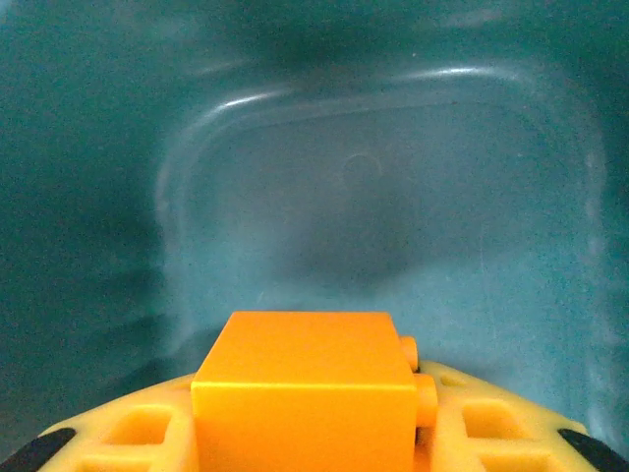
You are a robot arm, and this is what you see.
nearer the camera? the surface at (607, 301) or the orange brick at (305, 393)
The closer one is the orange brick at (305, 393).
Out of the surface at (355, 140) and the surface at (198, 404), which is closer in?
It's the surface at (198, 404).
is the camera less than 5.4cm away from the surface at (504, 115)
No.
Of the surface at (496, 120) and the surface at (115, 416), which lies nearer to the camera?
The surface at (115, 416), it seems.
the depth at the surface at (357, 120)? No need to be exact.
Estimated at 12cm.
